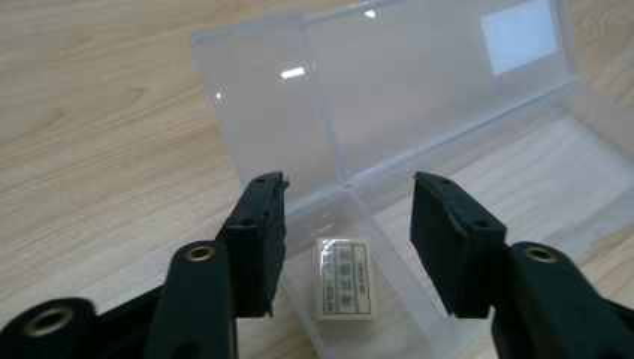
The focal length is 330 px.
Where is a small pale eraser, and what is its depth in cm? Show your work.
Pixel: (344, 278)
Endpoints: (345, 238), (345, 319)
Size in the image = 319 - 238 = 81 px
Real size ~ 3.4 cm
Distance from the camera = focal length * real size / size in the image = 330 * 3.4 / 81 = 13.9 cm
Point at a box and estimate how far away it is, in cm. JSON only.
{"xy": [368, 93], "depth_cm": 14.3}
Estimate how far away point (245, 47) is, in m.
0.114
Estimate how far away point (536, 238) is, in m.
0.156
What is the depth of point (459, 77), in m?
0.164
